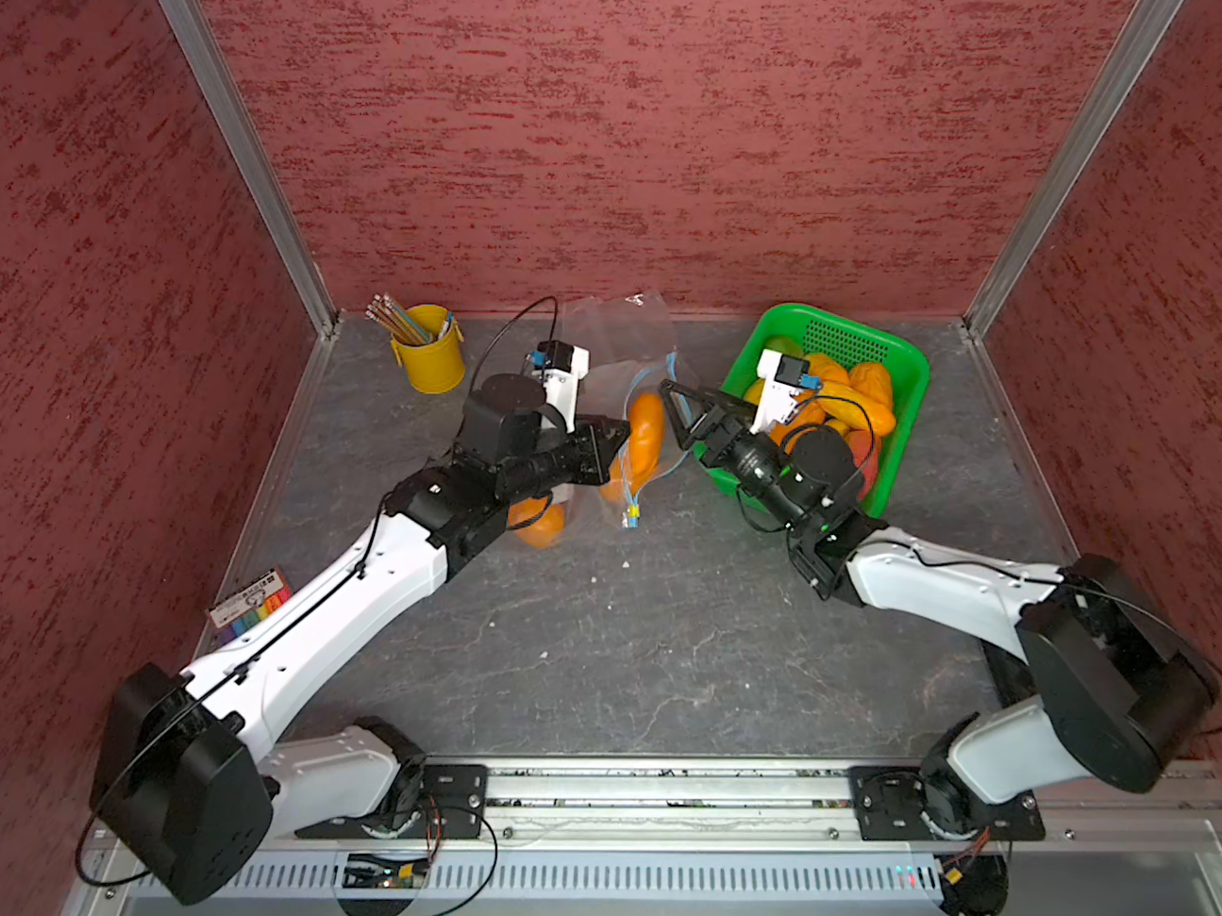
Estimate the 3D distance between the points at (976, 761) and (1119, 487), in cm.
50.5
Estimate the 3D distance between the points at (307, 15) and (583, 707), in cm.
92.5
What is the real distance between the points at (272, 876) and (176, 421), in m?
0.528
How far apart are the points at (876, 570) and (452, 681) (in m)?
0.532
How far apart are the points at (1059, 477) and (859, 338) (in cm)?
36.7
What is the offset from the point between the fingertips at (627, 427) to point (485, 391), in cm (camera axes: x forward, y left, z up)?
-18.3, 12.2, 4.3
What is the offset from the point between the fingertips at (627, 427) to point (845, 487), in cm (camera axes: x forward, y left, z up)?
-14.9, -19.7, -4.4
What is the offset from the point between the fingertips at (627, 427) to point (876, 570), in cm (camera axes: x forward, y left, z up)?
-16.1, -22.0, -11.6
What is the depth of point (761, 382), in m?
0.725
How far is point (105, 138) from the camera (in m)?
0.737
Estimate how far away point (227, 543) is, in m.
0.985
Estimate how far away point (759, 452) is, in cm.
71.5
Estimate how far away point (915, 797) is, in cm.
75.4
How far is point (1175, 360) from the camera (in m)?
0.828
